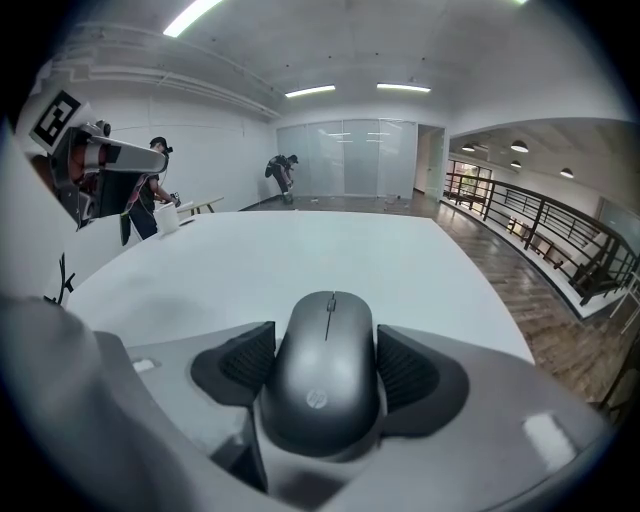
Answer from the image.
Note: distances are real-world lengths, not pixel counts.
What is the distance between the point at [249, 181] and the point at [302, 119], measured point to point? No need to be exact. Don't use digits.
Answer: two hundred thirty-four centimetres
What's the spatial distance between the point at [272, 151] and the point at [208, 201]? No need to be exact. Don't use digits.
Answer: three hundred eighty-seven centimetres
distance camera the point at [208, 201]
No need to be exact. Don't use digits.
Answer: one hundred thirteen centimetres
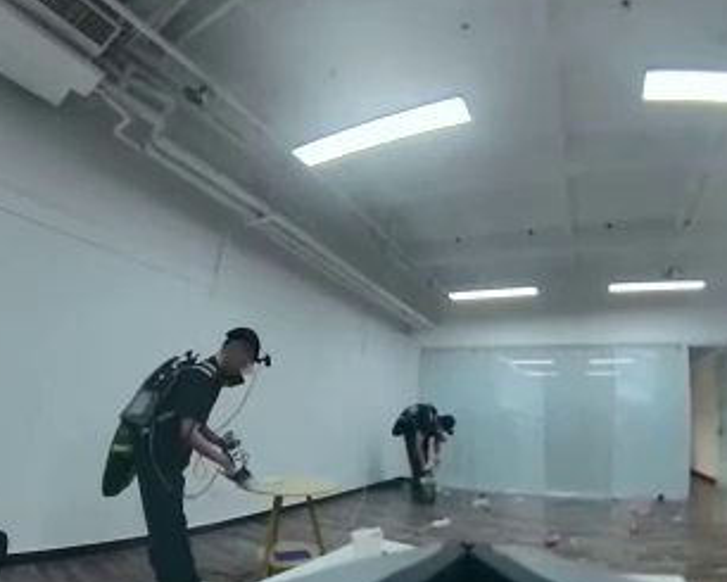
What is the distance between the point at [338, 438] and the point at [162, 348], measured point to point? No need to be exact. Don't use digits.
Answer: two hundred twenty-seven centimetres
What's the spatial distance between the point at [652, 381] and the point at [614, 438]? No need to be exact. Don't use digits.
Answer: ninety-five centimetres
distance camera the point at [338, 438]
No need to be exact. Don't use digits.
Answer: four hundred six centimetres
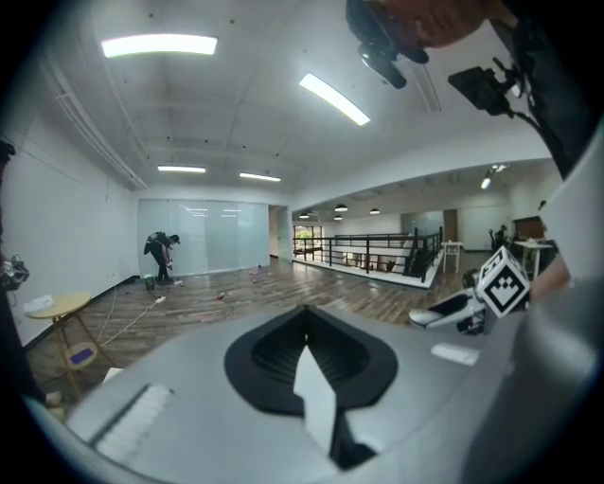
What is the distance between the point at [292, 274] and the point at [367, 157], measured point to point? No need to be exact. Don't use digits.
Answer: three hundred thirty-four centimetres
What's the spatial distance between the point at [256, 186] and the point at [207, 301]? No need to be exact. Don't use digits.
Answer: three hundred eighty-three centimetres
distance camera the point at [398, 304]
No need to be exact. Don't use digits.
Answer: one hundred seventy-seven centimetres
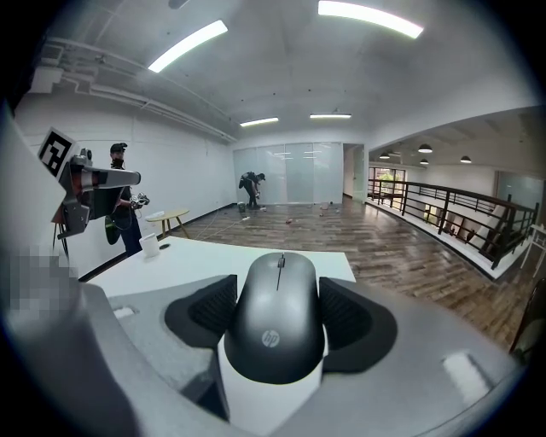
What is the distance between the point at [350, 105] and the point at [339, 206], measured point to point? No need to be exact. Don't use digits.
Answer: three hundred thirty centimetres
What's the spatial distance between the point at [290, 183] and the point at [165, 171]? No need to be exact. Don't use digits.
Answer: three hundred seventy-one centimetres
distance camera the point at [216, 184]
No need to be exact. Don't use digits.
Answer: three hundred ninety-seven centimetres
